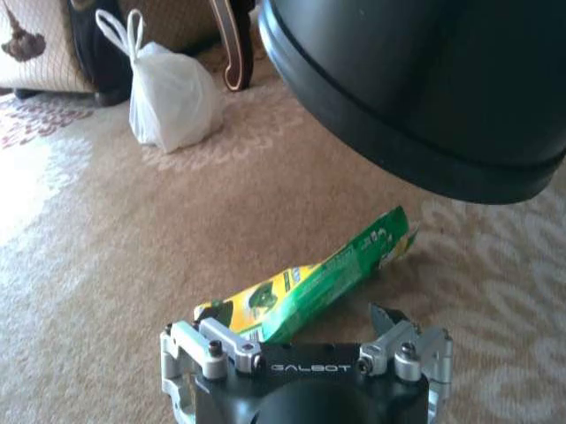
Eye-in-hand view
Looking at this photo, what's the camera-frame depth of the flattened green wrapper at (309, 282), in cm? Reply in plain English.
27.7 cm or so.
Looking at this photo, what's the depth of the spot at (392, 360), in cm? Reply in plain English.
12.8 cm or so.
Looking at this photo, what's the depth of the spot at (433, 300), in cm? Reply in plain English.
29.5 cm or so.
